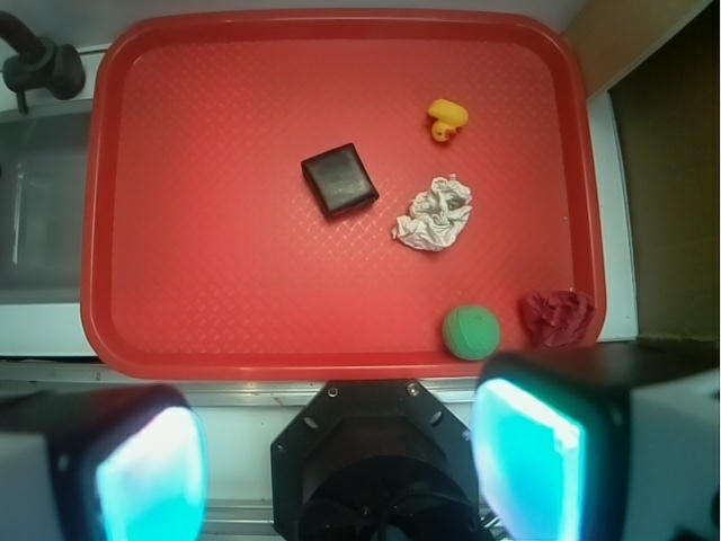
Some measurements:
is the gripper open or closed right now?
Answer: the gripper is open, with its two fingers wide apart.
Give me the depth of point (455, 29). Measure in cm.
Answer: 32.0 cm
Camera distance of the white paper wad at pixel (435, 213) in cm?
Answer: 30.8 cm
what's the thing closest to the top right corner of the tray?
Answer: a small yellow rubber duck
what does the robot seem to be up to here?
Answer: it looks like it's getting ready to pick up small objects from a tray.
How far from point (241, 32) is the small yellow duck at pixel (446, 118) in cm?
Answer: 19.7 cm
